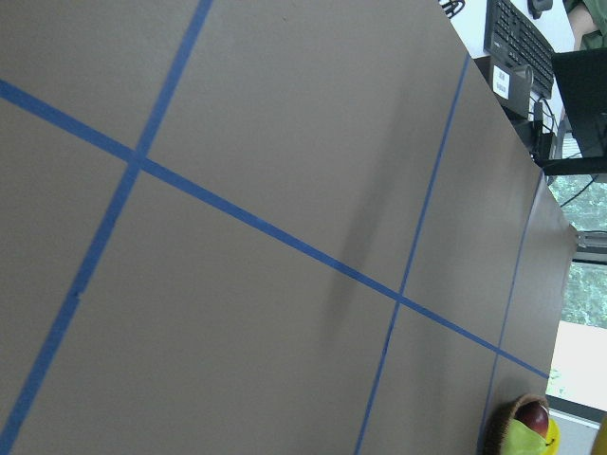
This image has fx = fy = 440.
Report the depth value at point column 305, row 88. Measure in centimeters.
45.1
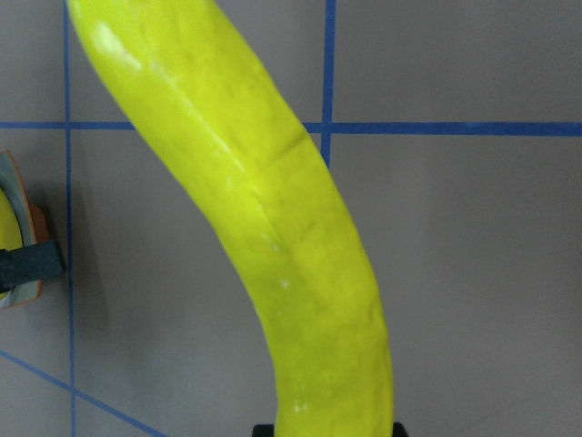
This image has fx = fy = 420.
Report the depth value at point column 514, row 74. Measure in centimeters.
31.1
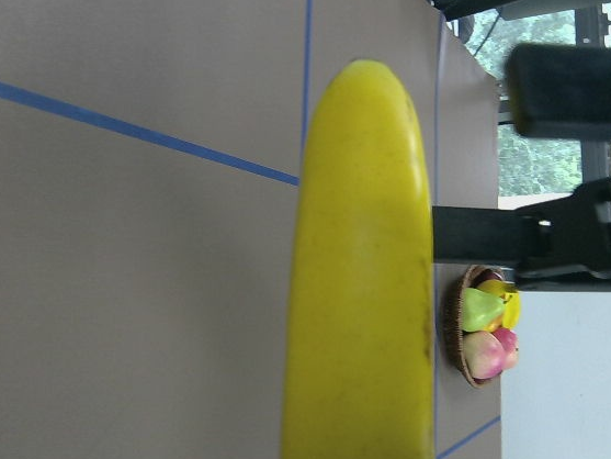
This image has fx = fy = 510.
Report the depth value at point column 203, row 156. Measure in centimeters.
42.1
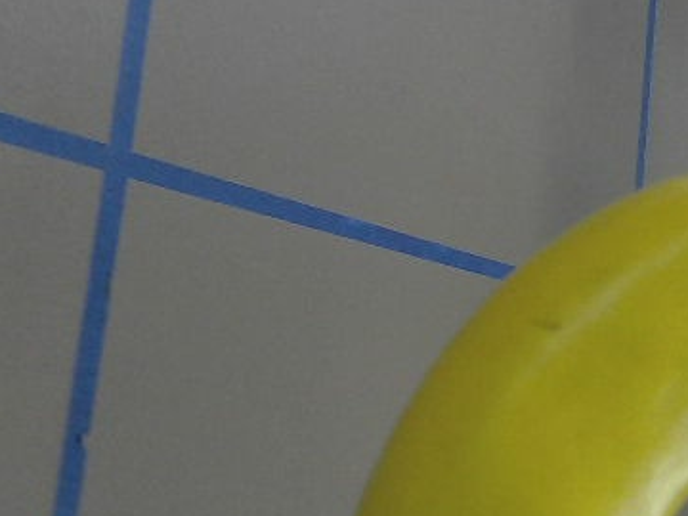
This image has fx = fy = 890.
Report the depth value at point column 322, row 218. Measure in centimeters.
40.8
